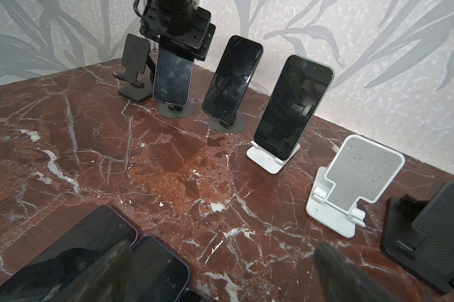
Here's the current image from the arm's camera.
Distance from the end of the fingers to the dark phone seen at (172, 76), please. Answer: ~33.7 cm
Robot, how far are your fingertips from the round-based black stand seen at (175, 112)? Answer: ~36.2 cm
